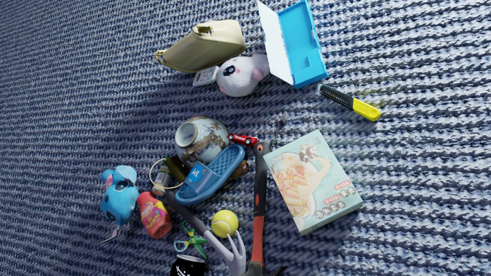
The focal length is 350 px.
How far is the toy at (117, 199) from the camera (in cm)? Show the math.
Edge pixels: (116, 166), (116, 236)
Physical size ≈ 20.3 cm
Apparent size = 236 - 166 = 70 px
Distance = focal length × physical size / apparent size = 350 × 20.3 / 70 = 101.5 cm
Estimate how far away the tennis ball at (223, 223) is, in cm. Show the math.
Edge pixels: (224, 209), (224, 238)
Physical size ≈ 6.8 cm
Apparent size = 238 - 209 = 29 px
Distance = focal length × physical size / apparent size = 350 × 6.8 / 29 = 82.1 cm
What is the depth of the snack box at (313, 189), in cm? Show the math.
Edge pixels: (293, 141), (333, 220)
Physical size ≈ 19.4 cm
Apparent size = √((333 - 293)² + (220 - 141)²) = 89 px
Distance = focal length × physical size / apparent size = 350 × 19.4 / 89 = 76.3 cm
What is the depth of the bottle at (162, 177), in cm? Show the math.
Edge pixels: (167, 166), (154, 194)
Physical size ≈ 8.7 cm
Apparent size = √((167 - 154)² + (194 - 166)²) = 31 px
Distance = focal length × physical size / apparent size = 350 × 8.7 / 31 = 98.2 cm
